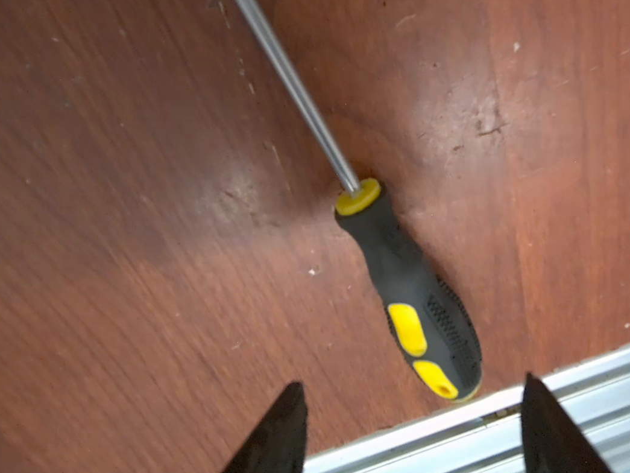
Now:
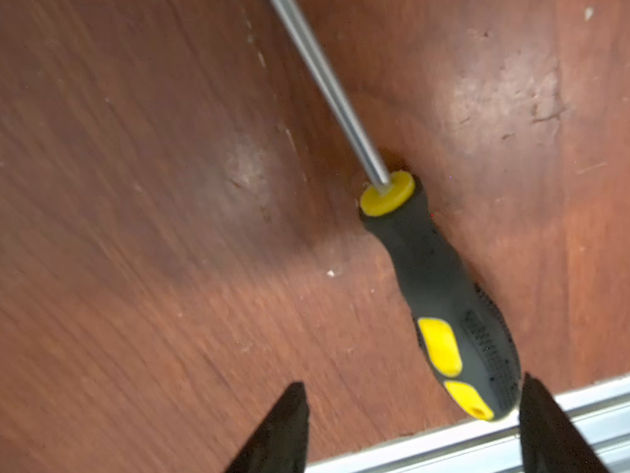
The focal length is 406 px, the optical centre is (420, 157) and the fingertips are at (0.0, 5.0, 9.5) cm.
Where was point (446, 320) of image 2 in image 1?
[411, 304]
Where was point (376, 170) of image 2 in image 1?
[348, 177]
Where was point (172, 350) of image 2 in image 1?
[169, 348]
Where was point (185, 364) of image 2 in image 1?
[181, 362]
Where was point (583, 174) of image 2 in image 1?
[524, 178]
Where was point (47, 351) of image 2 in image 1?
[55, 352]
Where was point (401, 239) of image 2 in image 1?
[371, 235]
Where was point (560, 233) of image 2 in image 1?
[510, 230]
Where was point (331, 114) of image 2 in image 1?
[310, 132]
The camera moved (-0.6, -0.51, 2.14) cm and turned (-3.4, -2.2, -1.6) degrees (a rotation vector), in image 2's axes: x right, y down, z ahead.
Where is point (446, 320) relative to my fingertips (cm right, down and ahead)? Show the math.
Same point in image 1: (411, 304)
Lens distortion: small
With the camera's turn undone = (411, 304) rotated by (3.4, 2.2, 1.6) degrees = (423, 277)
Parallax in y = 277 - 320 = -43 px
Pixels from centre = 277 - 157 = 120 px
Depth = (focal length × move down - pixels from centre × move ahead) / parallax = (406 × (-0.51) - 120 × 2.14) / (-43) = (-207.06 - 256.8) / (-43) = -463.86 / (-43) = 10.8 cm
Right of the camera ≈ 0.7 cm
Down from the camera ≈ 4.1 cm
Offset = (right, down, depth) - fingertips = (0.7, 4.1, 10.8) - (0.0, 5.0, 9.5) = (0.7, -0.9, 1.3) cm
If I closed now, would that point be between the fingertips? no
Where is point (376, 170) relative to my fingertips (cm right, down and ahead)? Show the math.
Same point in image 1: (348, 177)
Lens distortion: small
With the camera's turn undone = (348, 177) rotated by (3.4, 2.2, 1.6) degrees = (364, 151)
Parallax in y = 151 - 170 = -19 px
Pixels from centre = 151 - 157 = -6 px
Depth = (focal length × move down - pixels from centre × move ahead) / parallax = (406 × (-0.51) - (-6) × 2.14) / (-19) = (-207.06 - (-12.84)) / (-19) = -194.22 / (-19) = 10.2 cm
Right of the camera = (x - centre x) × depth / focal length = (376 - 420) × 10.2 / 406 = -1.1 cm
Down from the camera = (y - centre y) × depth / focal length = (170 - 157) × 10.2 / 406 = 0.3 cm
Offset = (right, down, depth) - fingertips = (-1.1, 0.3, 10.2) - (0.0, 5.0, 9.5) = (-1.1, -4.7, 0.7) cm
If I closed now, would that point be between the fingertips? no
